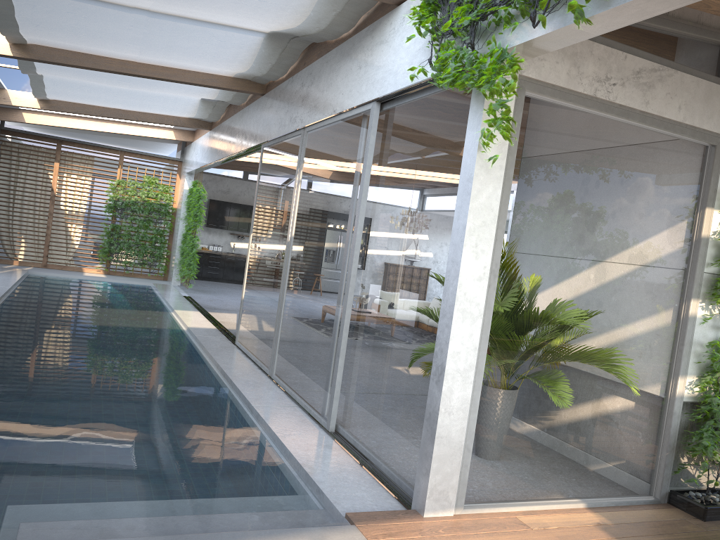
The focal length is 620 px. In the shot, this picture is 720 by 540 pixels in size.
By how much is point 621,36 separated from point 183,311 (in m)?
8.74

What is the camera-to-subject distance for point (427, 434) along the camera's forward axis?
3725 mm

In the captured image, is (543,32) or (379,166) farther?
(379,166)

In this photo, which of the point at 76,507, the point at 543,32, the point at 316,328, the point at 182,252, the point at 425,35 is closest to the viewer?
the point at 543,32

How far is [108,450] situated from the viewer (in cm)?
425

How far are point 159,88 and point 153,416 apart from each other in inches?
227

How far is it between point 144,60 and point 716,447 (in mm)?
7305

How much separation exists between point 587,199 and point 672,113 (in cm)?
87

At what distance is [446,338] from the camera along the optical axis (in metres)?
3.66

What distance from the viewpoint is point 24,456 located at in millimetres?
3945

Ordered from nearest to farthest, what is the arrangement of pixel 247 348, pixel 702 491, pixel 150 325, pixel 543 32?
pixel 543 32
pixel 702 491
pixel 247 348
pixel 150 325

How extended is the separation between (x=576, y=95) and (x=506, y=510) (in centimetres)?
262

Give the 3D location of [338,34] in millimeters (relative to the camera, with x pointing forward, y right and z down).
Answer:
(5896, -203, -2224)

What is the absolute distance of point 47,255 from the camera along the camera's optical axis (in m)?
14.9

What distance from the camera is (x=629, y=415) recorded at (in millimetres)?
4325

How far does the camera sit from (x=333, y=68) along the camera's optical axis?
6028 millimetres

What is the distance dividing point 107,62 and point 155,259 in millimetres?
8527

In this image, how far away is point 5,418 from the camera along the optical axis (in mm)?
4575

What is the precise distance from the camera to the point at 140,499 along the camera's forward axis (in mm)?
3575

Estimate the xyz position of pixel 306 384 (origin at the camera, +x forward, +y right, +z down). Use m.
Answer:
(5.77, -0.50, 1.06)

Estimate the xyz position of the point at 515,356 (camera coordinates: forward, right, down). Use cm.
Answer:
(389, 97, 54)

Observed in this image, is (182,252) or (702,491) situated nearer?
(702,491)

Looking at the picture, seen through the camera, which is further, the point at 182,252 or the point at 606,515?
the point at 182,252
